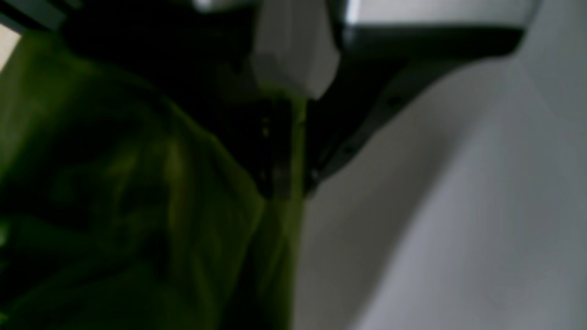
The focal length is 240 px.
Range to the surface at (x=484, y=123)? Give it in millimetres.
about 150 millimeters
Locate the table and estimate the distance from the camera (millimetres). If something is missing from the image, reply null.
(x=458, y=206), 145 millimeters
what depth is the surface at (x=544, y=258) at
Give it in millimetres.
about 149 millimeters
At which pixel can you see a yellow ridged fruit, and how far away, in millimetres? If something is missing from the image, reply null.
null
